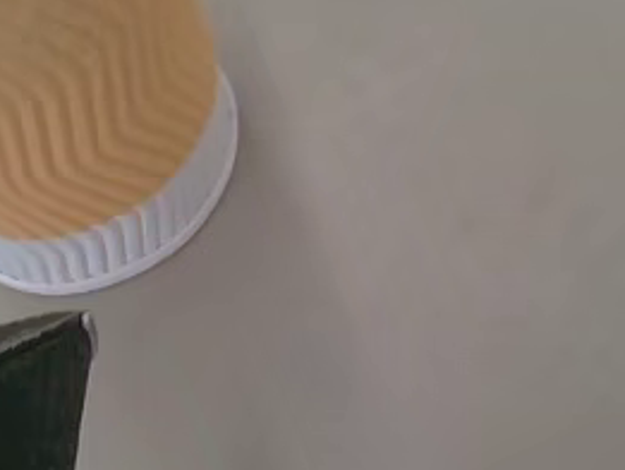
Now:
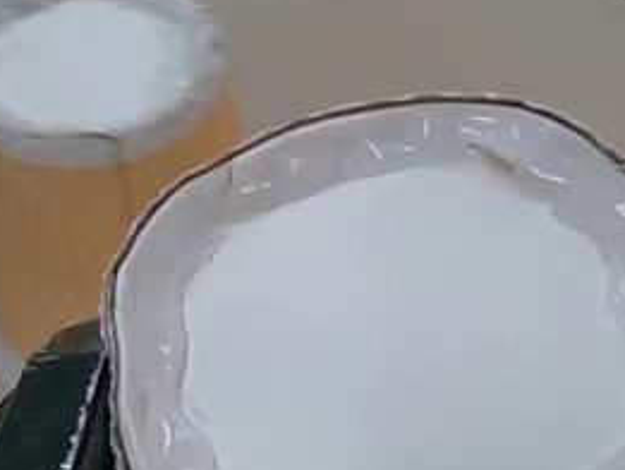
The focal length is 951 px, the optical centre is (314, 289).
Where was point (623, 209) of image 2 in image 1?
moved
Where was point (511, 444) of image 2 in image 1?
out of view
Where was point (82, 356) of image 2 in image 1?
on the gripper
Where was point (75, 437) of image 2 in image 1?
on the gripper
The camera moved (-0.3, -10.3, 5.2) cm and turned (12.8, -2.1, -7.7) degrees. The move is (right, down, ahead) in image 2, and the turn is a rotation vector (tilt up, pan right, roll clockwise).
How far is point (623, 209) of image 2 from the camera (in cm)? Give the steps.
Match in image 1: it moved, so can't triangulate
Depth by eye ≈ 8.6 cm
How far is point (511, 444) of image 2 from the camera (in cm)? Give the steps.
Match in image 1: out of view, so can't triangulate
Depth by eye ≈ 7.2 cm
